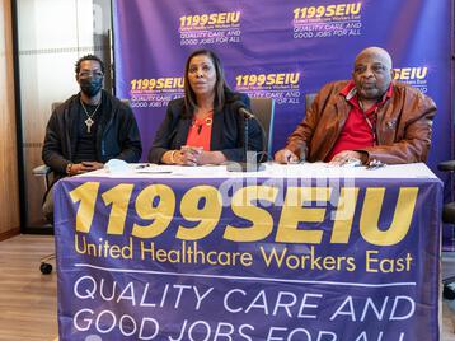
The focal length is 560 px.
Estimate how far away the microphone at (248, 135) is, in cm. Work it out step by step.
Edge pixels: (249, 100), (237, 171)
Real size across the view ≈ 26.2 cm
Apparent size = √((249 − 237)² + (171 − 100)²) = 72 px
Depth = focal length × real size / apparent size = 560 × 26.2 / 72 = 203.8 cm
